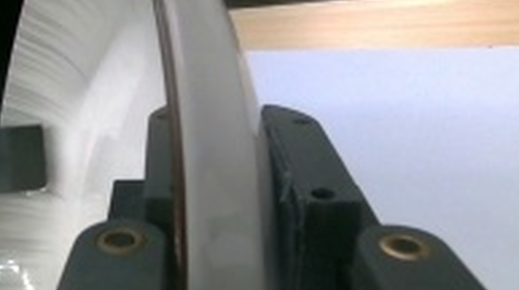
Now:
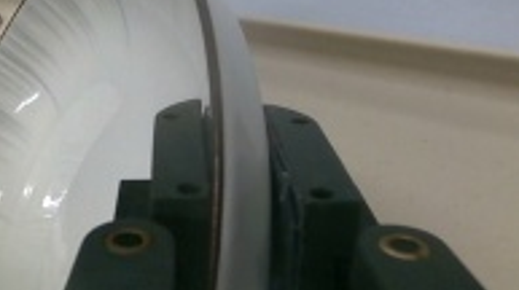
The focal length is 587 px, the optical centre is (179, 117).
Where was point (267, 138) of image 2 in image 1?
on the gripper
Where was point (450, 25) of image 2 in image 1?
out of view
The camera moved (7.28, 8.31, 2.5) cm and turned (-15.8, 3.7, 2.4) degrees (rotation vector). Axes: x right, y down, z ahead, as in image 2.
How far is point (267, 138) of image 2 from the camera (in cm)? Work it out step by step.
Match in image 1: it moves with the camera, so can't triangulate
Depth ≈ 9.5 cm
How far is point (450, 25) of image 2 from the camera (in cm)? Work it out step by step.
Match in image 1: out of view, so can't triangulate
Depth ≈ 18.0 cm
